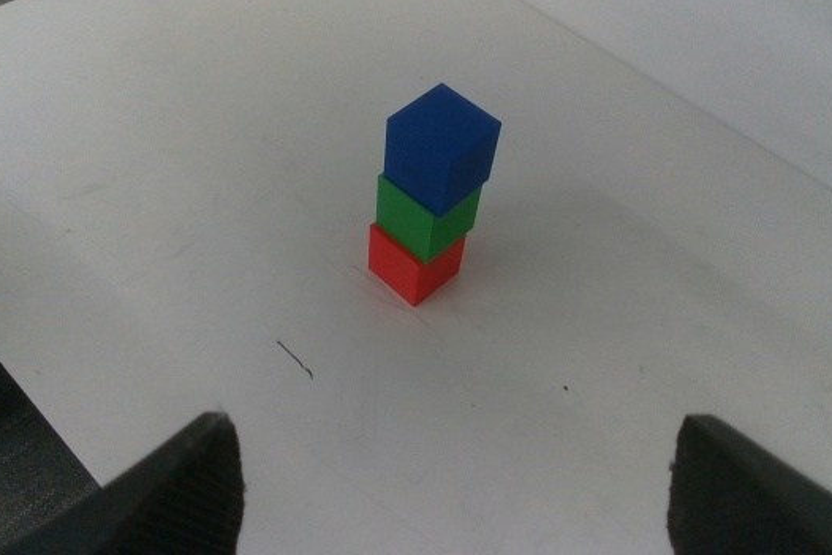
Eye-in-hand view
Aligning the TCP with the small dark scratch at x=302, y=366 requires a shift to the left.
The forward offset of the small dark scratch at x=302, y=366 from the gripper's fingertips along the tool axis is 13 inches.
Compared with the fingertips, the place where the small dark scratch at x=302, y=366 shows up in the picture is higher.
